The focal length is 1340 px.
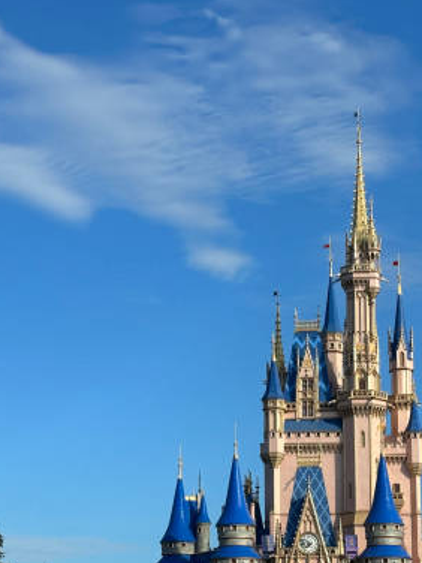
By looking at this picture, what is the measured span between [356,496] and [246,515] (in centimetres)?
846

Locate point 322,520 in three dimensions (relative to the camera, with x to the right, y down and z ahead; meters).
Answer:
(6.54, 14.02, 77.96)

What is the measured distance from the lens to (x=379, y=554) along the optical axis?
7122 cm

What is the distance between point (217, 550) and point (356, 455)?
11440mm

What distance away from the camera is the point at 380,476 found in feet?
242

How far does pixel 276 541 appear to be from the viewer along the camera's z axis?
73.9m

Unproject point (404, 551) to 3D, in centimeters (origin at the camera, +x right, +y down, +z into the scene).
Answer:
(1050, 1464, 7182)

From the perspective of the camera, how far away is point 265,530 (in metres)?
79.2

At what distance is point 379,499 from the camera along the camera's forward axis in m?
73.0

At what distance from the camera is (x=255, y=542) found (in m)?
75.9

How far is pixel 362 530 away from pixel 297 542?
618cm

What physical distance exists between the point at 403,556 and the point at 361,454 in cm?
905

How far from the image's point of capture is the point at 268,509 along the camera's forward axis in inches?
3111

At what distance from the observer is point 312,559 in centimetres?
7244

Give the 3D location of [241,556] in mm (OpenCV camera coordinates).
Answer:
(1653, 14823, 71628)

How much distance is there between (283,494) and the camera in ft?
261
